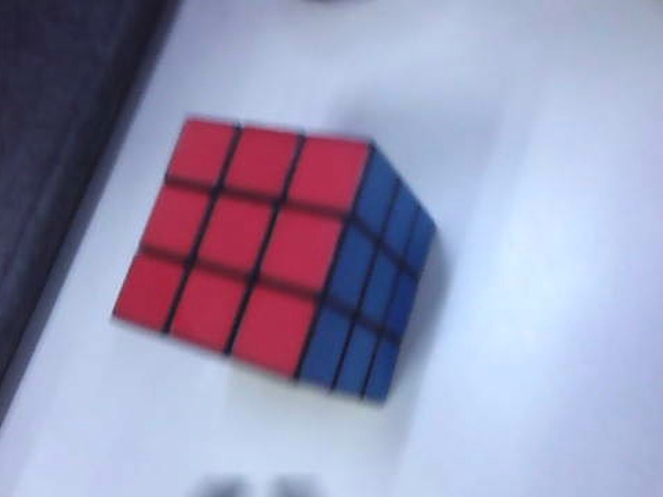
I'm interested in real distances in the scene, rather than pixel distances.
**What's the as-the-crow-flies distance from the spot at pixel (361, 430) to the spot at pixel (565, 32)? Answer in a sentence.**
The distance of the spot at pixel (361, 430) from the spot at pixel (565, 32) is about 135 mm.

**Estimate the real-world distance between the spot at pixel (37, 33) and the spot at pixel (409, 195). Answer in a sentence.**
The direct distance between the spot at pixel (37, 33) and the spot at pixel (409, 195) works out to 192 mm.

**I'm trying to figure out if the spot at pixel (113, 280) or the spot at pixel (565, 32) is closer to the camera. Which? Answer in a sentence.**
When the spot at pixel (113, 280) and the spot at pixel (565, 32) are compared by distance to the camera, the closer is the spot at pixel (565, 32).

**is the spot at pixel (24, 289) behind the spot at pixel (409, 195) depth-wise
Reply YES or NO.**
YES.

